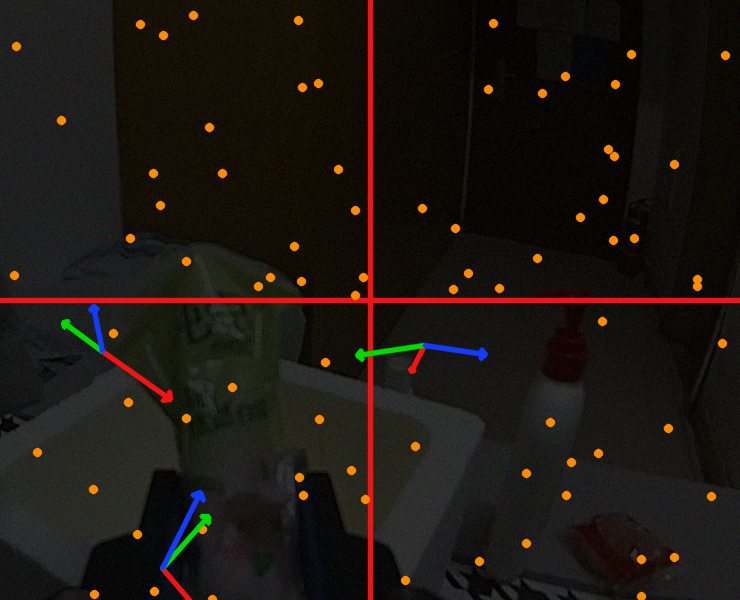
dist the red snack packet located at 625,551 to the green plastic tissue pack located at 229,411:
38.8 cm
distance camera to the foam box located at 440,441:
26.5 cm
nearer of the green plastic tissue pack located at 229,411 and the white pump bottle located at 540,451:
the green plastic tissue pack
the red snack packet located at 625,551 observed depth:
38.7 cm
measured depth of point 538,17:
336.1 cm
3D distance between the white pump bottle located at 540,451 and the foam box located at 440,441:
11.4 cm
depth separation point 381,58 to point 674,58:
120.1 cm
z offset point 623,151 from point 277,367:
337.1 cm
